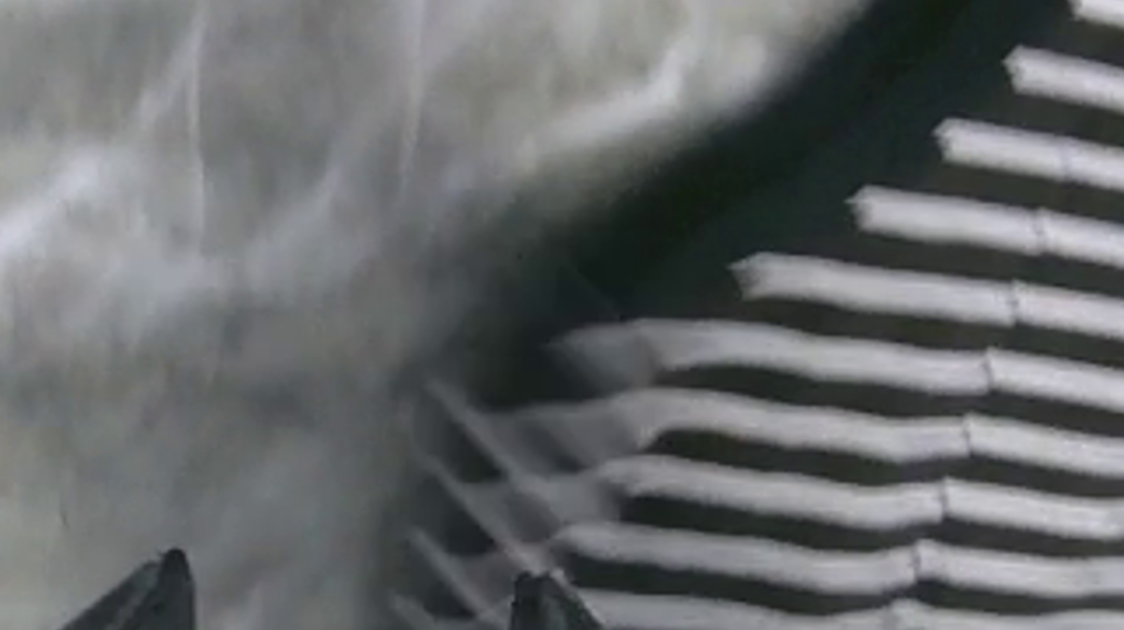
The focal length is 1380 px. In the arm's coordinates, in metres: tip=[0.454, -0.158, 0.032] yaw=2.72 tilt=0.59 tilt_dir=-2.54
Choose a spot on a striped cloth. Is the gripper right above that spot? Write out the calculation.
Striped cloth: at (1066, 495)
Spot straight below the gripper: (308, 531)
Gap right in the picture ≈ 0.112 m
Gap up in the picture ≈ -0.009 m (measured in the arm's xy plane; from this camera angle, the point appears above the landing spot)
Picture right, in the arm's axes = (cos(yaw), sin(yaw)) = (cos(2.72), sin(2.72)) = (-0.912, 0.409)
Picture up, in the arm's axes = (-sin(yaw), cos(yaw)) = (-0.409, -0.912)
Move = gap right × picture right + gap up × picture up = 0.112 × (-0.912, 0.409) + (-0.009) × (-0.409, -0.912) = (-0.098, 0.054) m
New position = tip + move = (0.454, -0.158) + (-0.098, 0.054) = (0.356, -0.104) m
Distance to move = √((-0.098)² + 0.054²) = 0.112 m
Lined up (within 0.02 m)? 0.112 ≥ 0.02, so no
